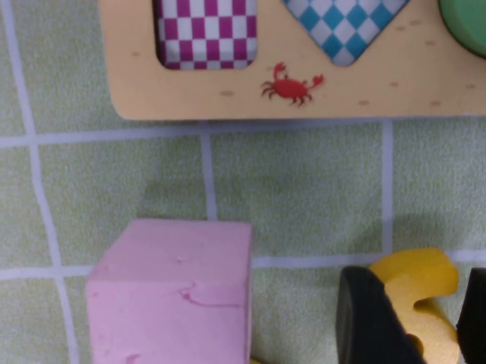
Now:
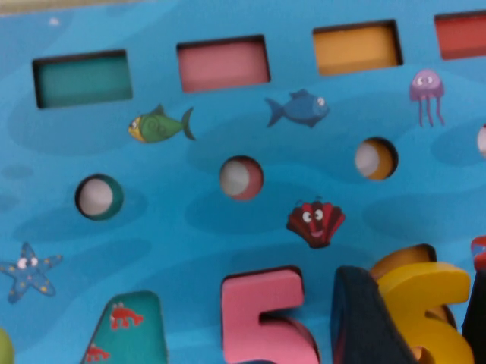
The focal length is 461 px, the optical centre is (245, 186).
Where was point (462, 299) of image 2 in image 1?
moved
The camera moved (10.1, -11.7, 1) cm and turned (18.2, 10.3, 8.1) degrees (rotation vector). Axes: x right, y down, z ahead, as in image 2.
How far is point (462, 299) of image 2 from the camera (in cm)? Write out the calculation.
In image 1: it moved, so can't triangulate
Depth ≈ 10.7 cm
